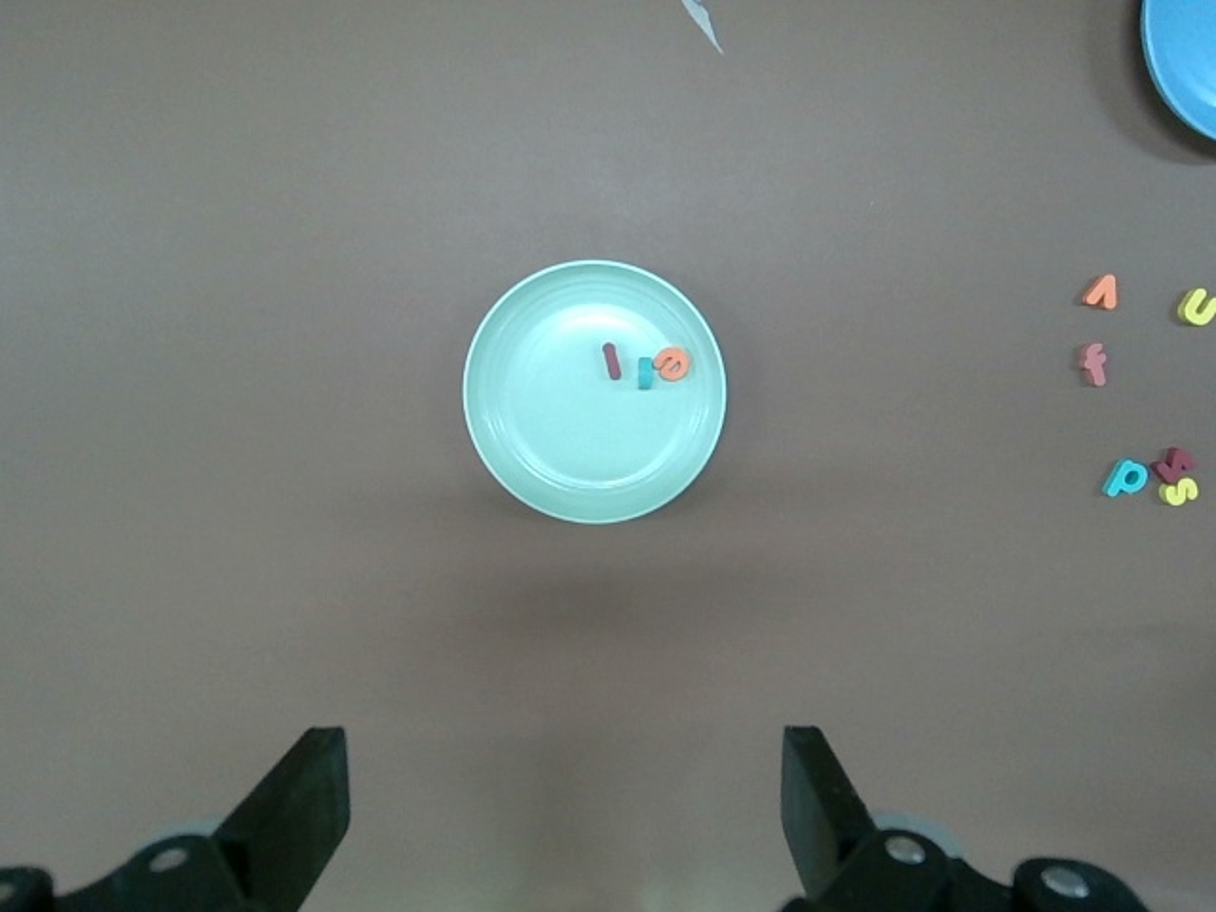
Side to side, the width of the green plate is about 19.8 centimeters.
